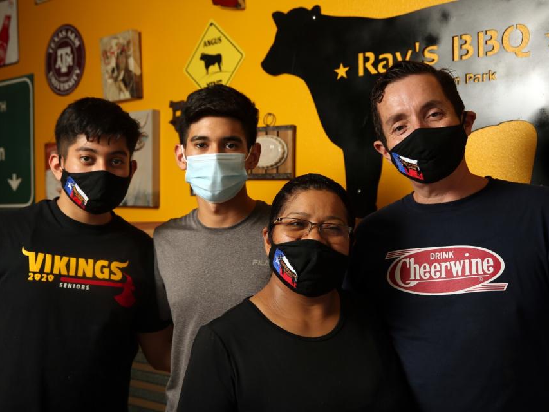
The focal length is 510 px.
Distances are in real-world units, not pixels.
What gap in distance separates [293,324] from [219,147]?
0.64 m

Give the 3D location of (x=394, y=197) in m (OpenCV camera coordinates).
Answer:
(0.44, -0.03, 1.88)

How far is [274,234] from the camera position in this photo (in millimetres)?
1350

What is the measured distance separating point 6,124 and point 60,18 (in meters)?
0.77

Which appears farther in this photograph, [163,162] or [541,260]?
[163,162]

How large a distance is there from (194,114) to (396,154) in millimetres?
665

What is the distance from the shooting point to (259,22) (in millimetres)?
2196

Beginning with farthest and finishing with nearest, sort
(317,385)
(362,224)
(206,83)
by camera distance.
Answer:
(206,83) → (362,224) → (317,385)

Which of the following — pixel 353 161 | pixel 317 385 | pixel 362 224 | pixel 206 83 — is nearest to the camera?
pixel 317 385

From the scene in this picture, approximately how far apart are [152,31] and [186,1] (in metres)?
0.25

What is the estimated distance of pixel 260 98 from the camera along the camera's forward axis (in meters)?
2.21

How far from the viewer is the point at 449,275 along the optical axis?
1314 millimetres

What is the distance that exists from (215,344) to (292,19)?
4.65ft

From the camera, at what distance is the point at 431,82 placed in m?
1.36

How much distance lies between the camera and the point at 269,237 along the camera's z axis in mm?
1375

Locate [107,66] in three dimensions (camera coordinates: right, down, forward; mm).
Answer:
(-874, -728, 2667)

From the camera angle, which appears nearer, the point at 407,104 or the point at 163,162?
the point at 407,104

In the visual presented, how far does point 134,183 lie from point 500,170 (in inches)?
66.9

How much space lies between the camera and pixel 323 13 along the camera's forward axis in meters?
2.02

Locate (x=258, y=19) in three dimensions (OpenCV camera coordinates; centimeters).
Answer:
(-7, -80, 220)

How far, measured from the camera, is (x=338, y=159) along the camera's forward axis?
201 cm

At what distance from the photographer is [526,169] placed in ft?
5.39

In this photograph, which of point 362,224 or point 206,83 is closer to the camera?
point 362,224
